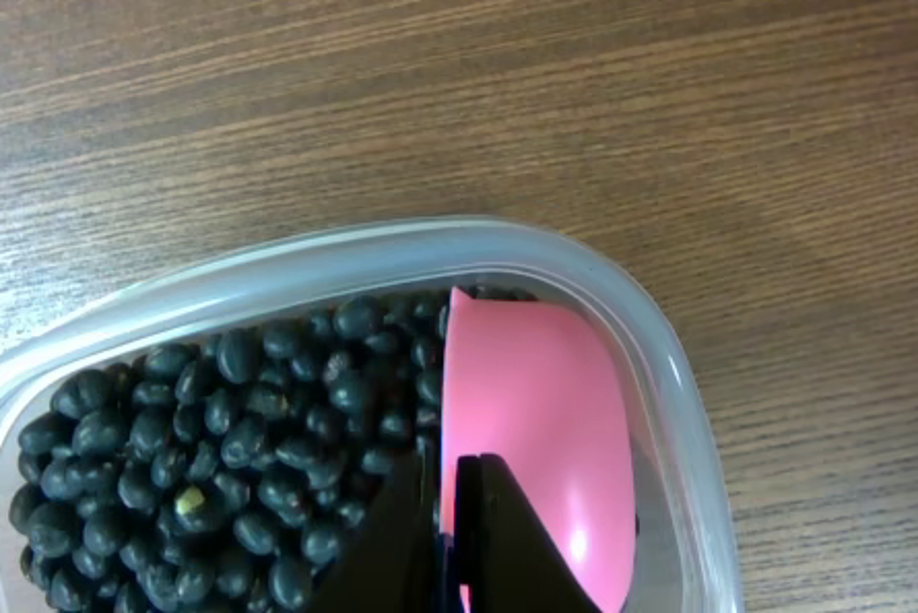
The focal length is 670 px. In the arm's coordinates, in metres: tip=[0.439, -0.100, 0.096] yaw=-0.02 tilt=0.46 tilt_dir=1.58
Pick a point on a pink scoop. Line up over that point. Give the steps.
Pink scoop: pixel (531, 393)
Where the gripper would land: (456, 427)
Offset right in the image: about 0.014 m
Offset up in the image: about 0.007 m
Image right, in the arm's axes = (cos(yaw), sin(yaw)) = (cos(-0.02), sin(-0.02)) = (1.000, -0.020)
Image up, in the arm's axes = (-sin(yaw), cos(yaw)) = (0.020, 1.000)
Move = offset right * image right + offset up * image up = 0.014 * (1.000, -0.020) + 0.007 * (0.020, 1.000) = (0.014, 0.007) m
Target = tip + move = (0.439, -0.100) + (0.014, 0.007) = (0.453, -0.093) m
Length of the move = sqrt(0.014^2 + 0.007^2) = 0.016 m
Already lined up (within 0.02 m)? 0.016 < 0.02, so yes
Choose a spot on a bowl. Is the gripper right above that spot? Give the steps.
Bowl: pixel (291, 273)
Where the gripper would land: (456, 427)
Offset right in the image: about -0.033 m
Offset up in the image: about 0.029 m
Image right, in the arm's axes = (cos(yaw), sin(yaw)) = (cos(-0.02), sin(-0.02)) = (1.000, -0.020)
Image up, in the arm's axes = (-sin(yaw), cos(yaw)) = (0.020, 1.000)
Move = offset right * image right + offset up * image up = -0.033 * (1.000, -0.020) + 0.029 * (0.020, 1.000) = (-0.032, 0.030) m
Target = tip + move = (0.439, -0.100) + (-0.032, 0.030) = (0.407, -0.070) m
Length of the move = sqrt((-0.032)^2 + 0.030^2) = 0.044 m
Lined up (within 0.02 m)? 0.044 >= 0.02, so no
